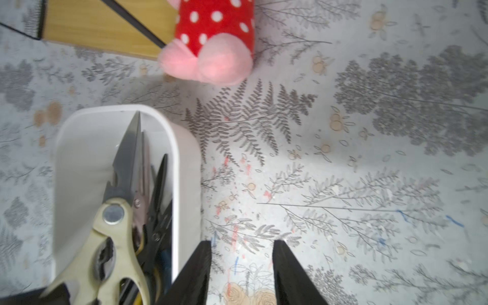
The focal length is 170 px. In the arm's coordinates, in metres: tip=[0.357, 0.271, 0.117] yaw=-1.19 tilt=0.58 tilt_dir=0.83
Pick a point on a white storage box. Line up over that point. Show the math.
White storage box: at (90, 135)
Spot straight below the gripper: (267, 205)
Gap right in the image ~ -0.218 m
Gap up in the image ~ 0.077 m
Image right, in the arm's axes = (cos(yaw), sin(yaw)) = (cos(-1.19), sin(-1.19)) = (0.372, -0.928)
Image up, in the arm's axes = (-sin(yaw), cos(yaw)) = (0.928, 0.372)
Move = gap right * image right + gap up * image up = -0.218 * (0.372, -0.928) + 0.077 * (0.928, 0.372) = (-0.010, 0.231) m
New position = tip + move = (0.357, 0.271) + (-0.010, 0.231) = (0.347, 0.502) m
Distance to move = sqrt((-0.010)**2 + 0.231**2) = 0.231 m
Lined up already (within 0.02 m)? 0.231 >= 0.02, so no
